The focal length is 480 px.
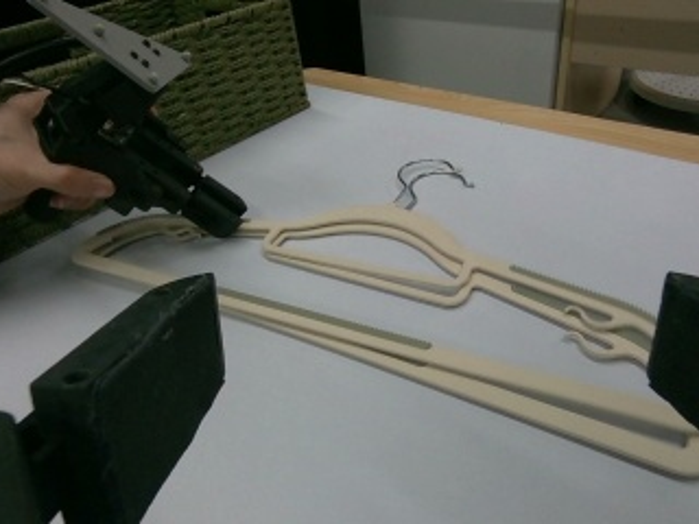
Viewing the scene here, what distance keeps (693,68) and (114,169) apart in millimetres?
1436

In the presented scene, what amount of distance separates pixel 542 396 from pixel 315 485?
11.6 centimetres

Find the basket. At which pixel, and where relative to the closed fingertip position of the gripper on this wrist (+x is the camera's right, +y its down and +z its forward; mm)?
(212, 75), offset (-151, -188, 363)

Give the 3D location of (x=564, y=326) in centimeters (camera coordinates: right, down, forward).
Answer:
(12.0, 3.6, 25.6)

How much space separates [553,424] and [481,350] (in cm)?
5.5

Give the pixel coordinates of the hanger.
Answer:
(510, 378)

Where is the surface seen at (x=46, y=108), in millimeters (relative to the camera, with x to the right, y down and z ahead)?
(-184, -94, 307)

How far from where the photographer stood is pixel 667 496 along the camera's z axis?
0.181 metres

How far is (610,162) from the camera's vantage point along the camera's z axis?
37.6 cm

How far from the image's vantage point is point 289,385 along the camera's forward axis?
10.20 inches

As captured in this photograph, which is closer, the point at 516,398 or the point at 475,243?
the point at 516,398

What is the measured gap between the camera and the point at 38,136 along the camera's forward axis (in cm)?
31.3

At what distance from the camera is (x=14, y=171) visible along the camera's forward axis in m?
0.309

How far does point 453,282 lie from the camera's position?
296 mm

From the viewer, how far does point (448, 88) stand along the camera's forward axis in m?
1.639

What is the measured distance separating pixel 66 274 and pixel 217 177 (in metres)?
0.153

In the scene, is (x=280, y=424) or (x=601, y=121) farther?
(x=601, y=121)

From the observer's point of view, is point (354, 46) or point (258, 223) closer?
point (258, 223)

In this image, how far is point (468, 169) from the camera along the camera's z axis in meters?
0.405
